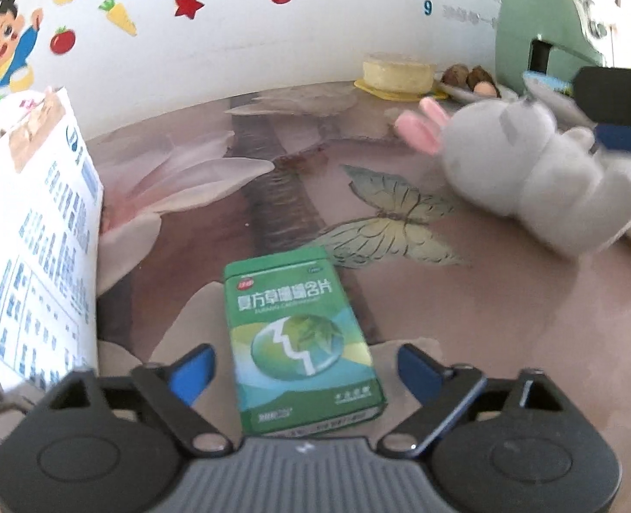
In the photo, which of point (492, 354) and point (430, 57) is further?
point (430, 57)

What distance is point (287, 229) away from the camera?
242 mm

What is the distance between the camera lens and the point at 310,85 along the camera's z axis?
0.56 m

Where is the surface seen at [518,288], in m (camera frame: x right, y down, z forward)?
(0.142, 0.021, 0.193)

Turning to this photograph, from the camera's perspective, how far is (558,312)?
17.5 cm

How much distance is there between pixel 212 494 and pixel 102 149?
534 mm

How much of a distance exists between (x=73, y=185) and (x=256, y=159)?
187 mm

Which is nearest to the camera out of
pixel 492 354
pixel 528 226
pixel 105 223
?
pixel 492 354

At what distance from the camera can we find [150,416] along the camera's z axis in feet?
0.23

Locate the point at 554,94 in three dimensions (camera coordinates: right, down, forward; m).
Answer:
(0.308, -0.212, 0.291)

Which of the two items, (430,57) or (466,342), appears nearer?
(466,342)

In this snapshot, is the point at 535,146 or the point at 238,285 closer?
the point at 238,285

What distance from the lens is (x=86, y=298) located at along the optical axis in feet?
0.57

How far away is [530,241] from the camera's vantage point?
0.23 metres

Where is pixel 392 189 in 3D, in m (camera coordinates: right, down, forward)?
(0.068, -0.059, 0.277)

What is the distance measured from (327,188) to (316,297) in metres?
0.15

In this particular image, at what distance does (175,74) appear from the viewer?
19.27 inches

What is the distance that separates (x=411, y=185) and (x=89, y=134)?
1.962ft

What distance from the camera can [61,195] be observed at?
0.577 ft

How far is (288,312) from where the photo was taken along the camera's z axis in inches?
5.93

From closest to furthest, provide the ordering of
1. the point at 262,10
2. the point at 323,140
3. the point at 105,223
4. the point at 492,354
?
the point at 492,354 → the point at 105,223 → the point at 323,140 → the point at 262,10

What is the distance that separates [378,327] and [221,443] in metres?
0.13

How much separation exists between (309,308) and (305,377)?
37mm
